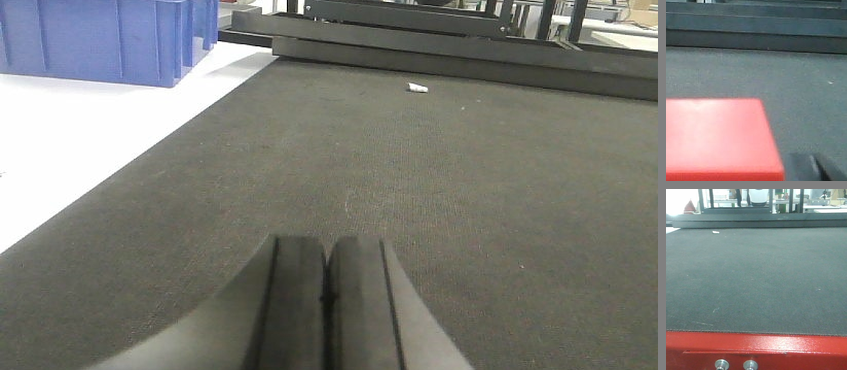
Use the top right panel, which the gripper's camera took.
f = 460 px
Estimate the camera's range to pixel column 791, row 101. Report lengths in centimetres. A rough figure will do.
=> Around 80 centimetres
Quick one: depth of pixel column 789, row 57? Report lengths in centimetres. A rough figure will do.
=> Around 100 centimetres
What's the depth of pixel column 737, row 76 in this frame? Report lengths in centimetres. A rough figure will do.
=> Around 88 centimetres
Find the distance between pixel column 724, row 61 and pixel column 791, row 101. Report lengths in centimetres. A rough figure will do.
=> Around 21 centimetres
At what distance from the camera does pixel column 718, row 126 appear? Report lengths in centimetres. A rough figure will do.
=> Around 10 centimetres
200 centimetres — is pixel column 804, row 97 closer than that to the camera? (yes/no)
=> Yes
